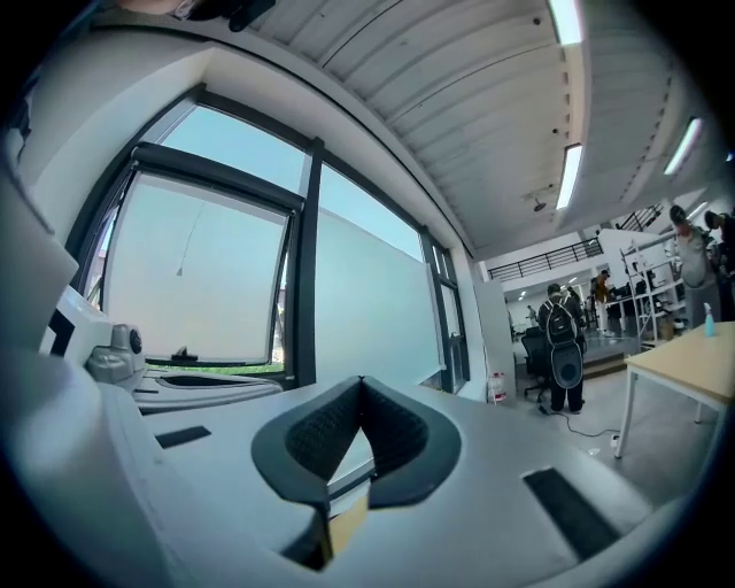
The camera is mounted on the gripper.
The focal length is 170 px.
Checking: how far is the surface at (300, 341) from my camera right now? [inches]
24.3 inches.
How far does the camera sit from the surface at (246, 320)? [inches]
26.9 inches.
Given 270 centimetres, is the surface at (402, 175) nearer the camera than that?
Yep.
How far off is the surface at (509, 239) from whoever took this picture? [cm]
285.8 centimetres.
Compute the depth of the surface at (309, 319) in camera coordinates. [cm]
66.8 centimetres.
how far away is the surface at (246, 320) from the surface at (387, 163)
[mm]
1559 millimetres.
